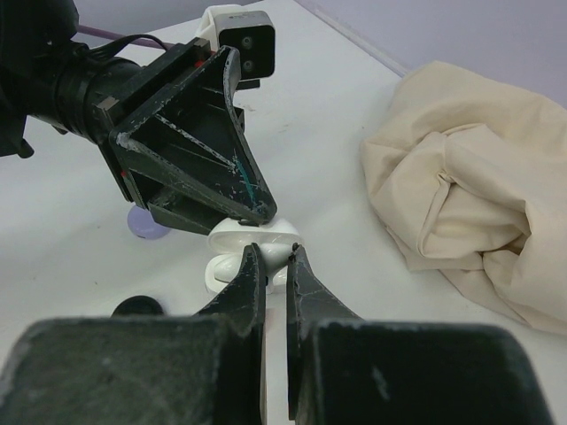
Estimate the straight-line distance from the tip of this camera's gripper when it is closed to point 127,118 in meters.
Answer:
0.10

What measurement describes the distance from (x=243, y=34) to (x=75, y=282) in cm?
29.0

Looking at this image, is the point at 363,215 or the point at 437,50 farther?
the point at 437,50

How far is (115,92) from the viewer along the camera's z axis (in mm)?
173

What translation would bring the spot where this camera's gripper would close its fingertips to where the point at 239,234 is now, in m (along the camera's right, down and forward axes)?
(-0.019, -0.007, 0.011)

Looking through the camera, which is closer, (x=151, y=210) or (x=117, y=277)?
(x=151, y=210)

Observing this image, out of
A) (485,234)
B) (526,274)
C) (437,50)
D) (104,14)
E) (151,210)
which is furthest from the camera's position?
(104,14)

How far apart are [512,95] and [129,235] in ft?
1.50

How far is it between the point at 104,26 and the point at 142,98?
22.20 inches

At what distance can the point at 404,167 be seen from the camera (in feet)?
1.21

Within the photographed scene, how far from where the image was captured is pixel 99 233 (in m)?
0.38

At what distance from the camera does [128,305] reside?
1.060ft

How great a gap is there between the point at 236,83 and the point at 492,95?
324mm

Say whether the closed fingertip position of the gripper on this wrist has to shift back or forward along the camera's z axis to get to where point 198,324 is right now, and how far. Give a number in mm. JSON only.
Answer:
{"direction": "back", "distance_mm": 115}

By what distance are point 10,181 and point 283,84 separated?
39.6cm

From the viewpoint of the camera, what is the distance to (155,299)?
0.35 meters

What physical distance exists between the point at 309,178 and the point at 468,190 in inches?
7.27

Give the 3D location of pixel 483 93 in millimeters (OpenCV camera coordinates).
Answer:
(228, -137, 390)

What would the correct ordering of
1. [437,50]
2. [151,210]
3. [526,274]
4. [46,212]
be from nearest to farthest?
[151,210] → [526,274] → [46,212] → [437,50]

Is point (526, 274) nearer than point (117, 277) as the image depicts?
Yes

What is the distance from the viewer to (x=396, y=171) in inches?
14.57

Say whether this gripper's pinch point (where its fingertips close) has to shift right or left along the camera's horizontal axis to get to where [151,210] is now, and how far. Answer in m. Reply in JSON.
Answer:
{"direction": "left", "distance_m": 0.075}

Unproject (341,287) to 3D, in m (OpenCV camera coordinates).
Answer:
(0.062, 0.078, 0.368)

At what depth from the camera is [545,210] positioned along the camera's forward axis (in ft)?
0.92

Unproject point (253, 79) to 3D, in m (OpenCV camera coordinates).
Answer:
(-0.023, -0.105, 0.269)

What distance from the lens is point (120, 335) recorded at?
0.03 meters

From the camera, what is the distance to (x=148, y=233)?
375 mm
